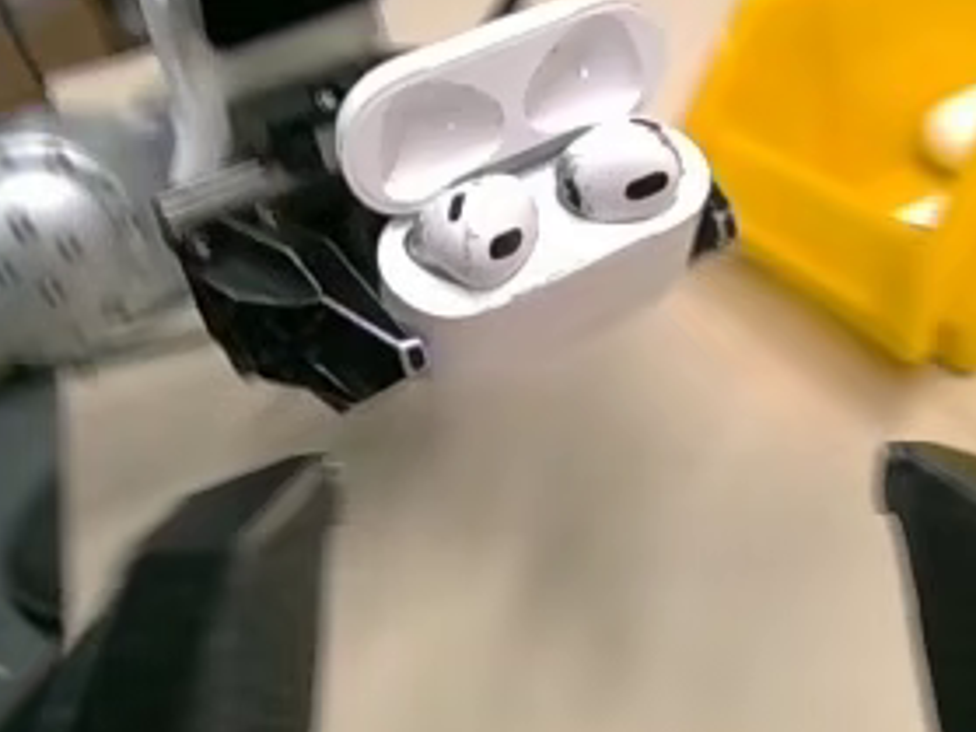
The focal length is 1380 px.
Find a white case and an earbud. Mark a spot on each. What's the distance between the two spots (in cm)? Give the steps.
White case: at (494, 99), depth ≈ 20.8 cm
Earbud: at (470, 239), depth ≈ 20.6 cm
Offset across the image ≈ 2.2 cm
Depth offset = 20.8 − 20.6 = 0.2 cm
Distance = √(offset across the image² + depth offset²) = √(2.2² + 0.2²) = 2.2 cm
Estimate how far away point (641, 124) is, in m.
0.215
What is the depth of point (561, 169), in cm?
21.2
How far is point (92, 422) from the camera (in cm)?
43.7
